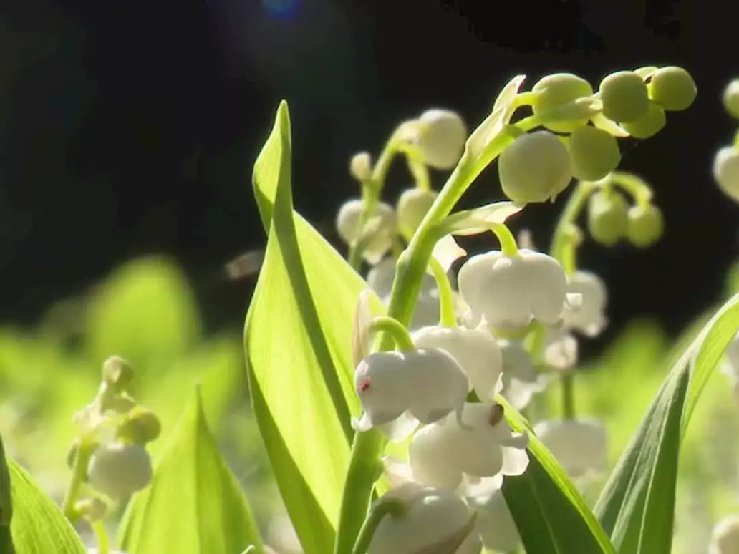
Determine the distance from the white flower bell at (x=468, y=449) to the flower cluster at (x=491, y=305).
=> 1.2 centimetres
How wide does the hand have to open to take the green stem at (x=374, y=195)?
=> 0.2 centimetres
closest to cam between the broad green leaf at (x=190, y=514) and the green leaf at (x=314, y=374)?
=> The green leaf
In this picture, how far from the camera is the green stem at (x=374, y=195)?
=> 18.7 centimetres
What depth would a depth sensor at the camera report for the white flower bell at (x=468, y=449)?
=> 13.3 centimetres
